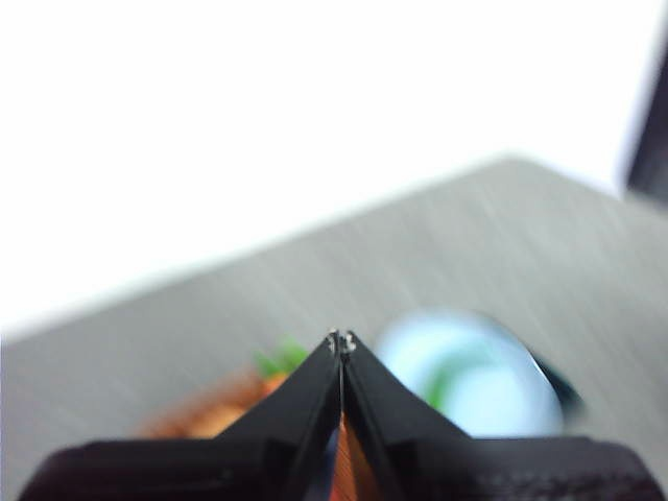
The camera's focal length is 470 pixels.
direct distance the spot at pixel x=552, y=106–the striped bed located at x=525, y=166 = no striped bed in view
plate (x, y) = x=501, y=401
